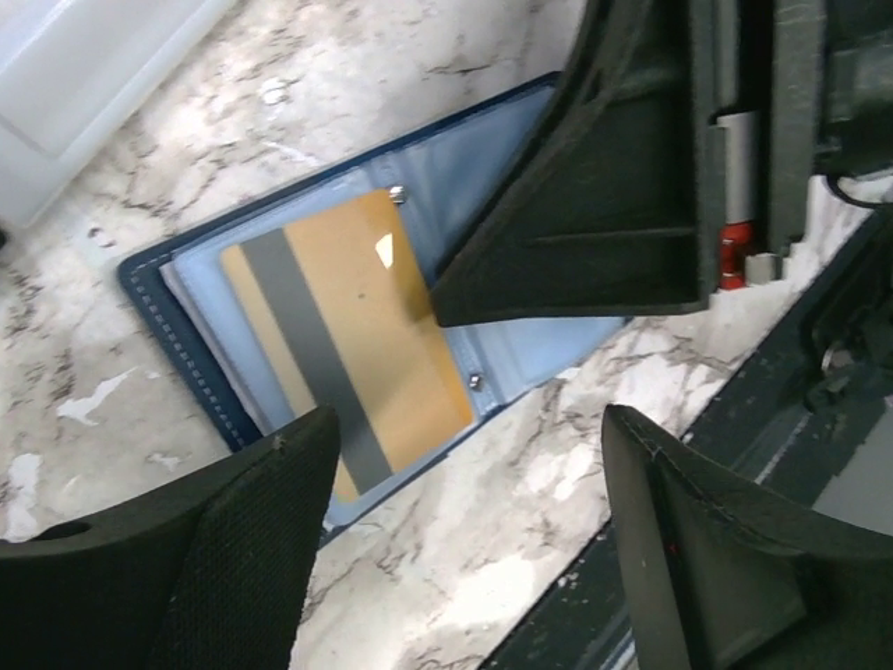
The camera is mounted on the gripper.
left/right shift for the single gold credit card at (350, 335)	Left: 3.7 cm.
